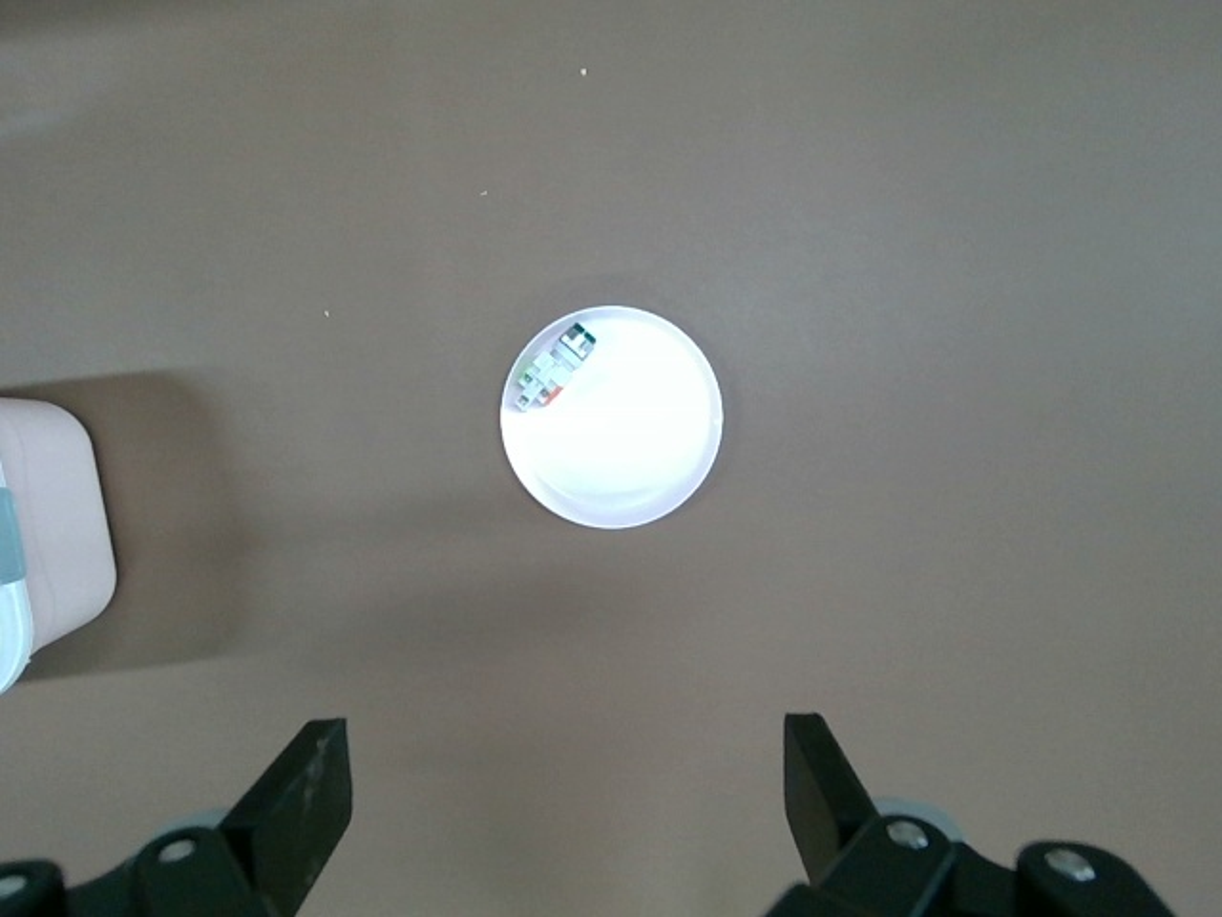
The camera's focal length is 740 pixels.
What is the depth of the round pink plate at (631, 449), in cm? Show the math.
True size ~ 18.5 cm
Edge pixels: (611, 306), (611, 528)
Size in the image = 528 - 306 = 222 px
Depth = focal length * true size / size in the image = 740 * 18.5 / 222 = 61.7 cm
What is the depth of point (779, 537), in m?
0.639
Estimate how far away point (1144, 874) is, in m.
0.665
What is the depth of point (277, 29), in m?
0.603
